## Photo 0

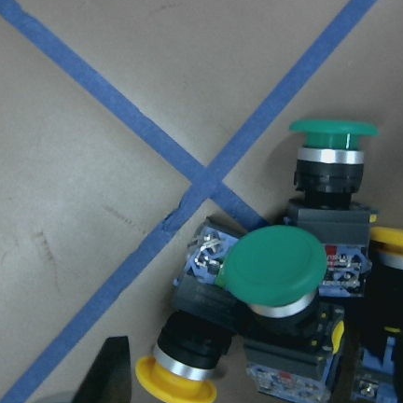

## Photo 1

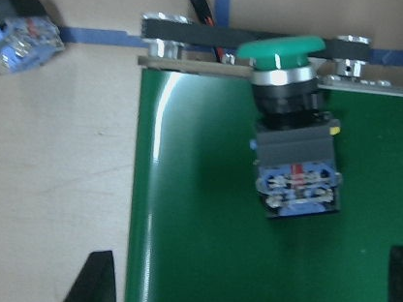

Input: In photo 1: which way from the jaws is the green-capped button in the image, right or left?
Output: Right
